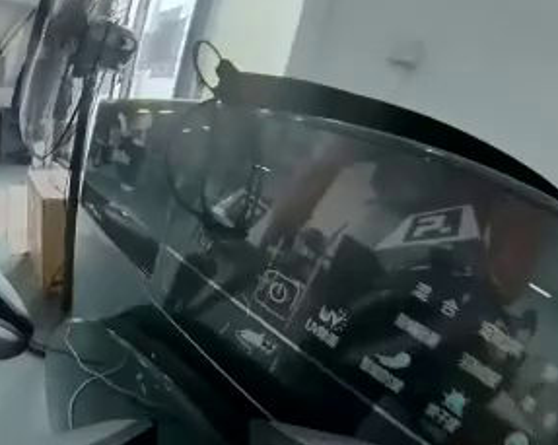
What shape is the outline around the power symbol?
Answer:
Square with rounded corners
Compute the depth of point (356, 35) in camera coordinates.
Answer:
0.863 m
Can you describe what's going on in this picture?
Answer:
A glossy dark appliance panel with lit white and greenish icons fills much of the tilted view, and its shiny surface reflects the surroundings. A black strip with a small loop at its end lies along the top edge. Behind it are a pale wall, a bright window area and a light brown box-like object on the left.
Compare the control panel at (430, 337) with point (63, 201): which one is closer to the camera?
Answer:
The control panel at (430, 337)
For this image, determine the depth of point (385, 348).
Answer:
0.103 m
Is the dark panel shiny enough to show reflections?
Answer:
Yes, reflections of the surroundings are visible on its glossy surface.
